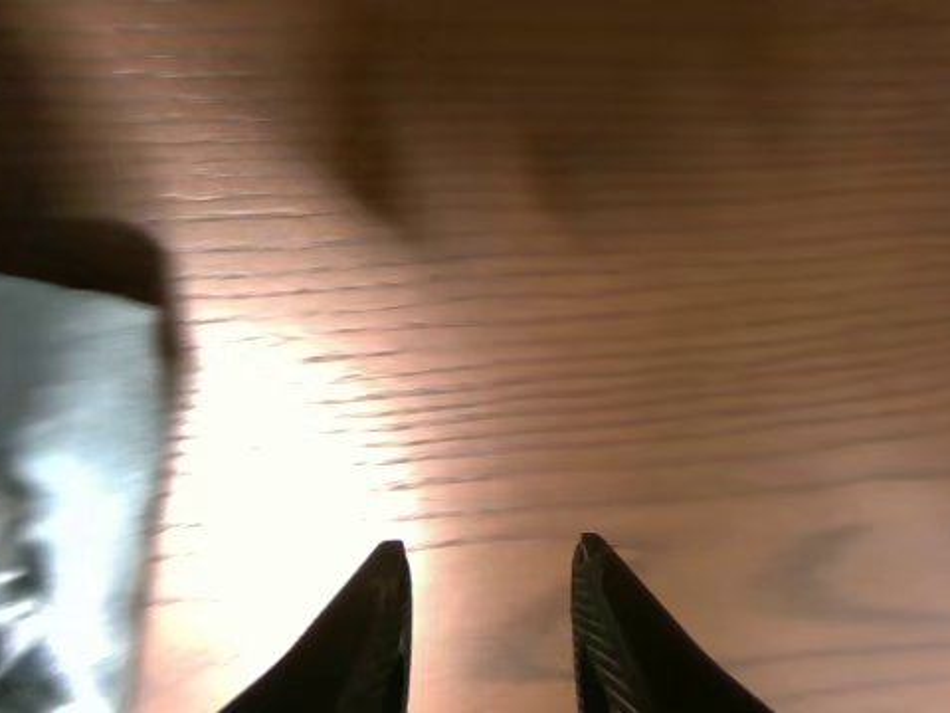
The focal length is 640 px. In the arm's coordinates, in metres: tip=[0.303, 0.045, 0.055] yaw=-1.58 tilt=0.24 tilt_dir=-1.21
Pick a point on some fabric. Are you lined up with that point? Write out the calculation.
Fabric: pixel (10, 397)
Where the gripper would land: (424, 404)
Error right in the picture ≈ -0.089 m
Error up in the picture ≈ 0.009 m
Picture right, in the arm's axes = (cos(yaw), sin(yaw)) = (cos(-1.58), sin(-1.58)) = (-0.009, -1.000)
Picture up, in the arm's axes = (-sin(yaw), cos(yaw)) = (1.000, -0.009)
Move = error right · picture right + error up · picture up = -0.089 · (-0.009, -1.000) + 0.009 · (1.000, -0.009) = (0.010, 0.089) m
Target = tip + move = (0.303, 0.045) + (0.010, 0.089) = (0.313, 0.134) m
Length of the move = √(0.010² + 0.089²) = 0.090 m
Lined up (within 0.02 m)? 0.090 ≥ 0.02, so no
